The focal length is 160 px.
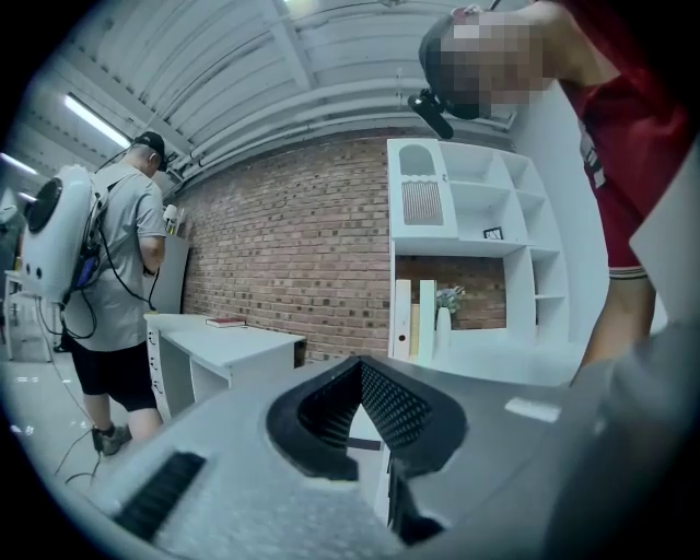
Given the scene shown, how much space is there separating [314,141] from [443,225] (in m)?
1.543

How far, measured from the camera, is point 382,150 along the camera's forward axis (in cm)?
118.9

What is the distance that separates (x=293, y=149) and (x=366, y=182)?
0.961 metres

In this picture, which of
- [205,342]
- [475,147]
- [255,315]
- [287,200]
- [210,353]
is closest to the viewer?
[210,353]

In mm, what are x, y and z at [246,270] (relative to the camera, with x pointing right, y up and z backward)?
(-893, 63, -1239)

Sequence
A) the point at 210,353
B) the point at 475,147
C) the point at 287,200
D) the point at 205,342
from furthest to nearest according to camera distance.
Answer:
the point at 287,200
the point at 475,147
the point at 205,342
the point at 210,353

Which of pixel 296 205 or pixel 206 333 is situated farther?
pixel 296 205

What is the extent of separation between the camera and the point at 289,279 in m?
1.147

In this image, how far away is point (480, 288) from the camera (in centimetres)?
89.9

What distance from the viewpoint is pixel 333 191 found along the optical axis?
3.933 ft

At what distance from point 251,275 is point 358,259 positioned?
0.885 m

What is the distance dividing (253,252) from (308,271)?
0.575 m

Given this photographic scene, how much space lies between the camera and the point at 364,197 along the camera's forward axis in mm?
1141

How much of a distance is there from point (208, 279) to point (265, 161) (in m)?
1.377

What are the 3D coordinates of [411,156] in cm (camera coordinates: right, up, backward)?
(33.6, 70.1, -79.9)

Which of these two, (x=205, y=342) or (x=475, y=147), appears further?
(x=475, y=147)

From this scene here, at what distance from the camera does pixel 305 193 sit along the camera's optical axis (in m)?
1.247

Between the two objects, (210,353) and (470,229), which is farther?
(470,229)

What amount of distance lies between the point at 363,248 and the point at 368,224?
0.177m

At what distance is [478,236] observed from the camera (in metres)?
0.883

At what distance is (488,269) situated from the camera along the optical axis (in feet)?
2.965

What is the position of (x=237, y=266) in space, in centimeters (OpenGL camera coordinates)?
(-100.9, 10.4, -126.8)

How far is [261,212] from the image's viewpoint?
4.294 feet
